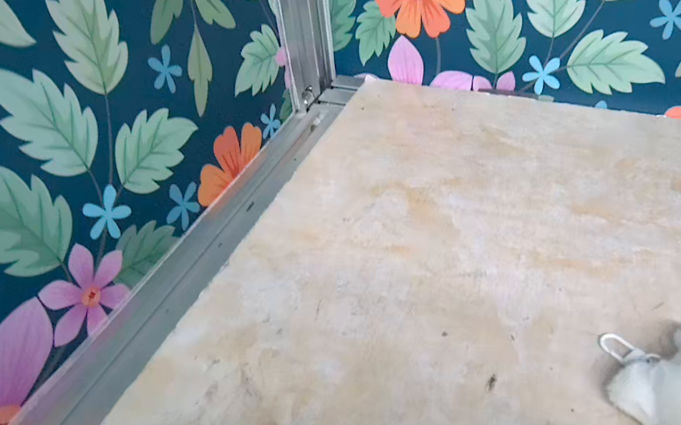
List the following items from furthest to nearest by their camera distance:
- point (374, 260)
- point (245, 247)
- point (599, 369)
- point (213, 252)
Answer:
point (213, 252), point (245, 247), point (374, 260), point (599, 369)

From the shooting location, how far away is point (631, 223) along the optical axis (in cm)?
27.3

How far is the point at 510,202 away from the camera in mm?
303

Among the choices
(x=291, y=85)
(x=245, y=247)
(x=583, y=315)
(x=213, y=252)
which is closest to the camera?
(x=583, y=315)

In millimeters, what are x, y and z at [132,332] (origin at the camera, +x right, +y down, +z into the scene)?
(-126, 71, 313)

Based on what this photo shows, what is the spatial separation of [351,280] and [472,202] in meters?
0.099

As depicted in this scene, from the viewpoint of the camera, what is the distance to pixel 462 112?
0.400m

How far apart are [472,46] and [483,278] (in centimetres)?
24.8

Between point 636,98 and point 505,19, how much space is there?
0.127 metres

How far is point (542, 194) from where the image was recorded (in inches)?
12.00

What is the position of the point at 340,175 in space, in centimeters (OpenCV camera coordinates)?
(0.2, -2.3, 34.9)

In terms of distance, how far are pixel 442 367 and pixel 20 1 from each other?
0.877ft

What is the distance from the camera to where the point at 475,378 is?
0.209 metres

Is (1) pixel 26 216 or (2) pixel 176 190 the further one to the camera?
(2) pixel 176 190

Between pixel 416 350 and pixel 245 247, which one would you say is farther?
pixel 245 247

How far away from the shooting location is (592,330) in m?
0.218

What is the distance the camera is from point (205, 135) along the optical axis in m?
0.397

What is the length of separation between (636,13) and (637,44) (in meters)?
0.022

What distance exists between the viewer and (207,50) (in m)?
0.388

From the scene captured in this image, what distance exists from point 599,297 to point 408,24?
30.2 centimetres

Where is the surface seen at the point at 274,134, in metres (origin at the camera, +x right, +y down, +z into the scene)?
(-0.058, -0.065, 0.471)

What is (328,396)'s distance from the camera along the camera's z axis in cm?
21.6

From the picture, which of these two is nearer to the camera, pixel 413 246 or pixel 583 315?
pixel 583 315
